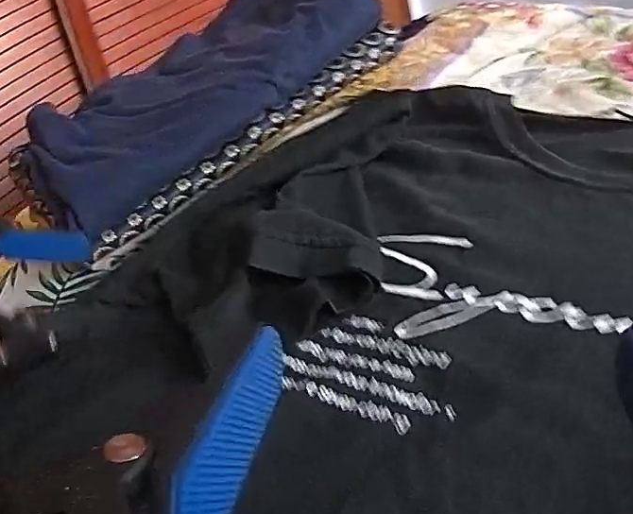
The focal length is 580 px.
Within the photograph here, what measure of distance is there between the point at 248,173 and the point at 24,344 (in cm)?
19.5

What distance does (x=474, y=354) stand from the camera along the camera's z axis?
24.8 centimetres

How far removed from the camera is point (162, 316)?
1.083 ft

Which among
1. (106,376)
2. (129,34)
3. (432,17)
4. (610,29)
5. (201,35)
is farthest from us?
(432,17)

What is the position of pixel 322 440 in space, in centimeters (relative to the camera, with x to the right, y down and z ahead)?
(0.0, 7.6, 23.8)

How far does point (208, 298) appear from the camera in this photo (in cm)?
32.6

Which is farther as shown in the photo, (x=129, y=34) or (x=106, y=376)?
(x=129, y=34)

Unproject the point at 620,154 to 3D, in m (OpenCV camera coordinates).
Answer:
(0.184, -0.061, 0.324)

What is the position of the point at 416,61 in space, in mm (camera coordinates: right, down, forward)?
(200, -404, 1175)

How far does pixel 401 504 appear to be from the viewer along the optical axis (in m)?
0.204

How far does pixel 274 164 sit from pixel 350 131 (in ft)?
0.181

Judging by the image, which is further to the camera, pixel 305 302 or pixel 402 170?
pixel 402 170

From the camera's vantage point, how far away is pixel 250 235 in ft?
1.146

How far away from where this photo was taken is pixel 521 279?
0.274 meters

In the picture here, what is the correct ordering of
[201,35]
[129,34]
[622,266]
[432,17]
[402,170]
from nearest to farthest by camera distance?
[622,266]
[402,170]
[201,35]
[129,34]
[432,17]

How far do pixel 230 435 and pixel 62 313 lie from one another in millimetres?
277

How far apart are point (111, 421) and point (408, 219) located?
19.5 centimetres

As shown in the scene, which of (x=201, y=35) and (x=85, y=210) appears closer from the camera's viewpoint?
(x=85, y=210)

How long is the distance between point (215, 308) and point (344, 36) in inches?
9.14

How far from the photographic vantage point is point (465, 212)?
32.3 cm

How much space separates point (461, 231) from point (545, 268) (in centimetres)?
5.4

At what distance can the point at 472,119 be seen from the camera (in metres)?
0.392

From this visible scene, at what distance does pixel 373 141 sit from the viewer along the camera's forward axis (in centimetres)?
38.0
